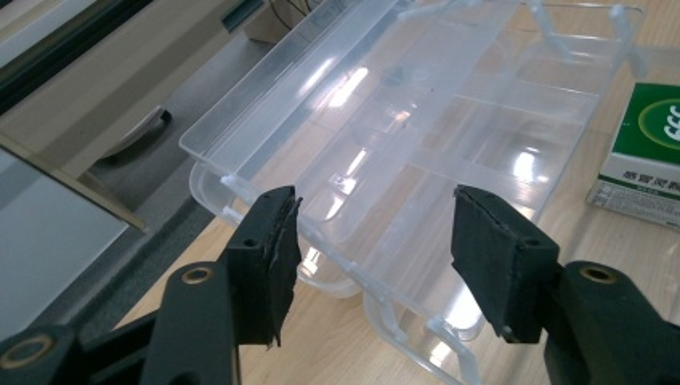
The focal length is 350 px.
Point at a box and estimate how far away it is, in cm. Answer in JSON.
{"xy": [635, 188], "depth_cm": 28.3}
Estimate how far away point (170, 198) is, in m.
1.435
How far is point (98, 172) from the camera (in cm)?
170.8
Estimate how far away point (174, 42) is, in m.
1.227
